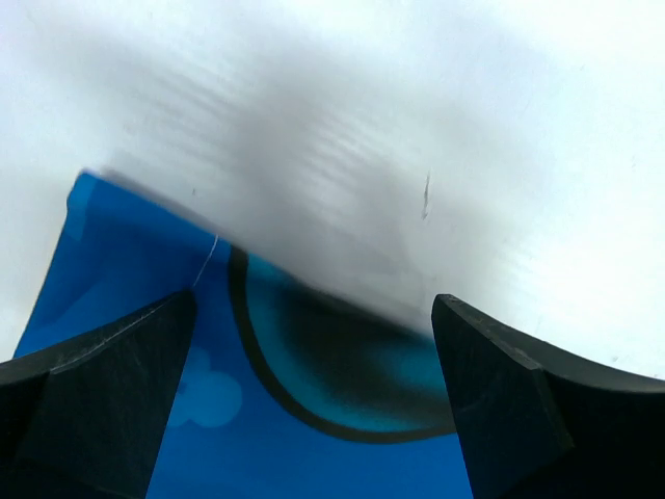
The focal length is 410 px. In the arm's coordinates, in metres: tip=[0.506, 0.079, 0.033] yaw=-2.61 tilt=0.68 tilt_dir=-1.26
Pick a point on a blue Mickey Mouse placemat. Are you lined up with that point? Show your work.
Blue Mickey Mouse placemat: at (308, 399)
Spot straight below the gripper: (311, 297)
Offset right in the picture ≈ -0.002 m
Offset up in the picture ≈ -0.044 m
Picture right, in the arm's axes = (cos(yaw), sin(yaw)) = (cos(-2.61), sin(-2.61)) = (-0.862, -0.507)
Picture up, in the arm's axes = (-sin(yaw), cos(yaw)) = (0.507, -0.862)
Move = offset right × picture right + offset up × picture up = -0.002 × (-0.862, -0.507) + (-0.044) × (0.507, -0.862) = (-0.021, 0.039) m
Goal = tip + move = (0.506, 0.079) + (-0.021, 0.039) = (0.485, 0.118) m
Distance to move = √((-0.021)² + 0.039²) = 0.044 m
Lined up (within 0.02 m)? 0.044 ≥ 0.02, so no
